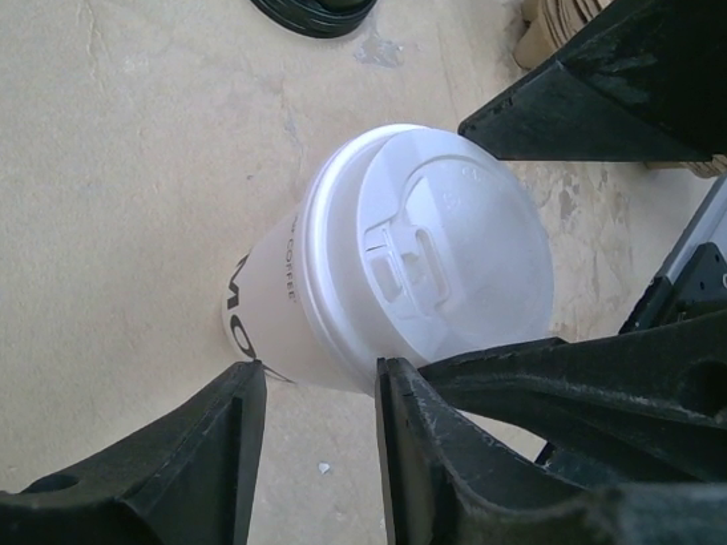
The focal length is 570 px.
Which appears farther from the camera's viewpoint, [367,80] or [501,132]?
[367,80]

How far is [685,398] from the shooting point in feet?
0.287

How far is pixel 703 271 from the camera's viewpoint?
18.13 inches

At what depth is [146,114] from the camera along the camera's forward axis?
24.8 centimetres

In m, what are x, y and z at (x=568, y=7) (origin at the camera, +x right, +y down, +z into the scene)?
(0.121, -0.156, 0.338)

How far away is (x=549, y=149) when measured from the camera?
178mm

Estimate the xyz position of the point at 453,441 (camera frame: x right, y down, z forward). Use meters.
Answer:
(0.014, 0.027, 0.090)

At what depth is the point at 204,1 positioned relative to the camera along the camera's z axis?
27.3cm

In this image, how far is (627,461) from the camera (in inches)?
5.02

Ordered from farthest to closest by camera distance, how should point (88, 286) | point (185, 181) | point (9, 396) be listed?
point (185, 181)
point (88, 286)
point (9, 396)

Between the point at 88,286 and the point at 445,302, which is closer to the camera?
the point at 445,302

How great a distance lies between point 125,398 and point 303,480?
0.087m

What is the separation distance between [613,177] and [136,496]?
44.3cm

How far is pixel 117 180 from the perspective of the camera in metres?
0.236

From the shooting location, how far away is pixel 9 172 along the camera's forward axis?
0.214m

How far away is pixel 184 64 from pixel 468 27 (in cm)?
20.2

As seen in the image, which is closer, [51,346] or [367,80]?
[51,346]

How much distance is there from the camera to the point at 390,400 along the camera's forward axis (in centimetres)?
12.5

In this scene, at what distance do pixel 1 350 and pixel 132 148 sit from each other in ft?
0.314

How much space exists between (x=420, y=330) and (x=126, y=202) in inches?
5.86

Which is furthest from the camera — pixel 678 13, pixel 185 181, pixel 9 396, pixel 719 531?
pixel 185 181

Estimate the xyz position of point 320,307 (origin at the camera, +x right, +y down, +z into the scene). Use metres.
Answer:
(-0.011, 0.009, 0.151)

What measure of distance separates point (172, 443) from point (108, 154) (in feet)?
0.599
